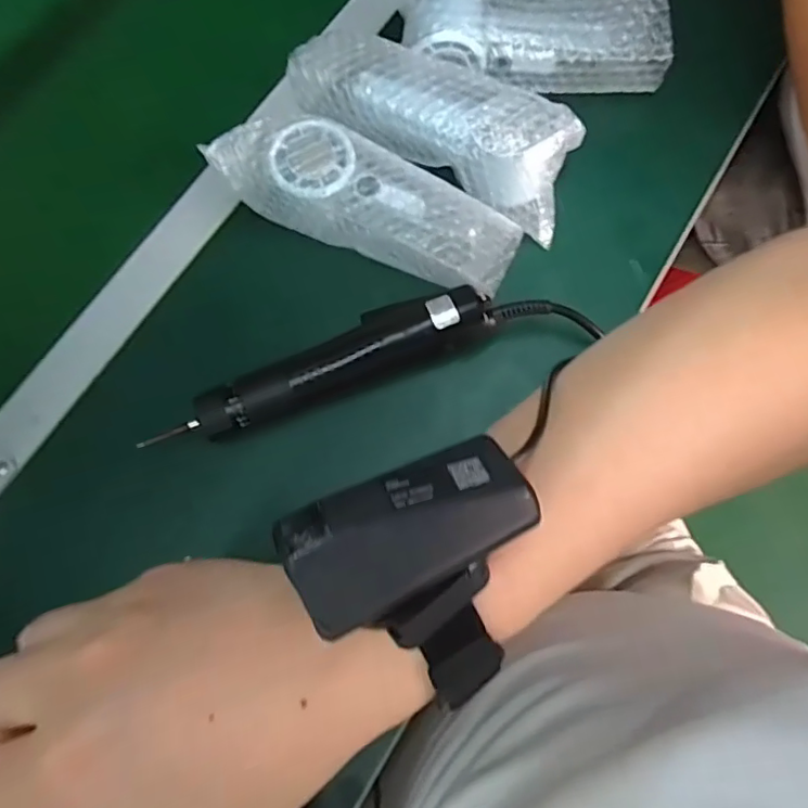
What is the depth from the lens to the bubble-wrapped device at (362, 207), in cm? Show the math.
Opposite edges: (200, 145), (495, 293)
Real size across the view ~ 22.2 cm
Size in pixels = sqrt((495 - 200)**2 + (293 - 145)**2) = 330 px
Focal length ~ 620 px
Depth = focal length * real size / size in pixels = 620 * 22.2 / 330 = 41.7 cm
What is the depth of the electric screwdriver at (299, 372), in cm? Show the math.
Opposite edges: (138, 447), (485, 297)
Real size across the view ~ 24.3 cm
Size in pixels = sqrt((485 - 138)**2 + (447 - 297)**2) = 378 px
Depth = focal length * real size / size in pixels = 620 * 24.3 / 378 = 39.9 cm
